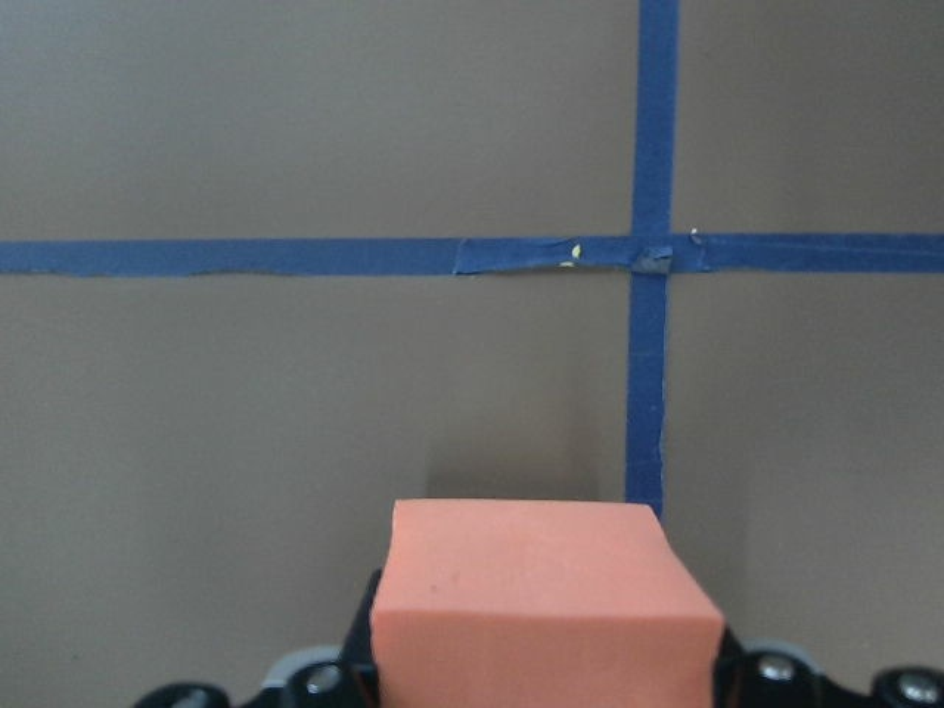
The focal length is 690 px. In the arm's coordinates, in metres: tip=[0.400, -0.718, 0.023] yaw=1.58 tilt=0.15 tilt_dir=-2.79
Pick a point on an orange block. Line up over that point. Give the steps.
Orange block: at (512, 604)
Where the gripper would land: (525, 603)
Offset right in the picture ≈ -0.003 m
Offset up in the picture ≈ 0.011 m
Picture right, in the arm's axes = (cos(yaw), sin(yaw)) = (cos(1.58), sin(1.58)) = (-0.009, 1.000)
Picture up, in the arm's axes = (-sin(yaw), cos(yaw)) = (-1.000, -0.009)
Move = offset right × picture right + offset up × picture up = -0.003 × (-0.009, 1.000) + 0.011 × (-1.000, -0.009) = (-0.011, -0.003) m
New position = tip + move = (0.400, -0.718) + (-0.011, -0.003) = (0.389, -0.721) m
Distance to move = √((-0.011)² + (-0.003)²) = 0.011 m
Lined up already (within 0.02 m)? 0.011 < 0.02, so yes
